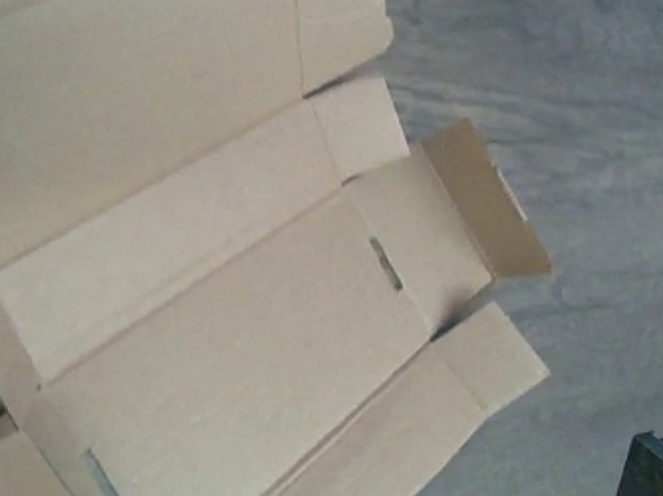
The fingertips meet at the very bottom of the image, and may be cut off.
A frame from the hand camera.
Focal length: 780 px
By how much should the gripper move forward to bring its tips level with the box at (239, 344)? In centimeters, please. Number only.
21.7
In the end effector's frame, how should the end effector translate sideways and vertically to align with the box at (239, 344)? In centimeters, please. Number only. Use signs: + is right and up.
(-0.9, -13.1)
